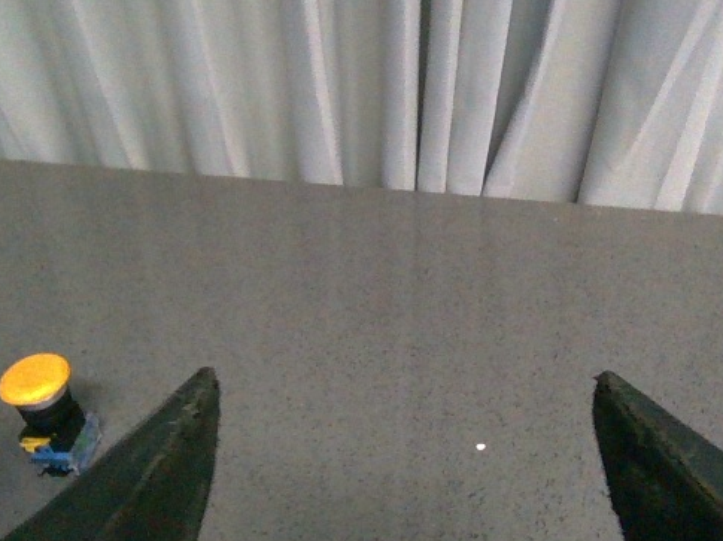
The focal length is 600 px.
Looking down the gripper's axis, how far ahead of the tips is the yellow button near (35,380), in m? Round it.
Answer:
0.17 m
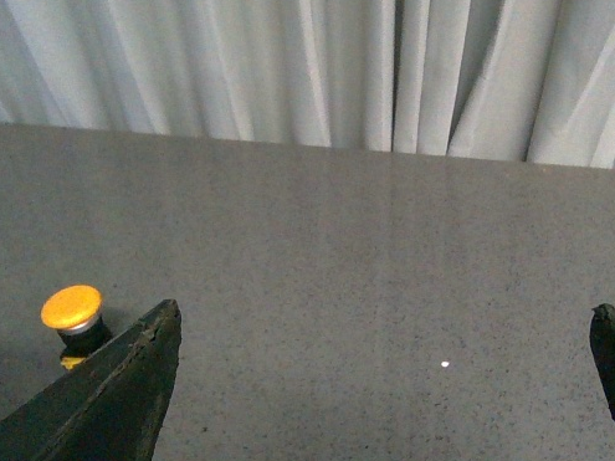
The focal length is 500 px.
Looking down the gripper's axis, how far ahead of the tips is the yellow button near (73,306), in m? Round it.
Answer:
0.18 m
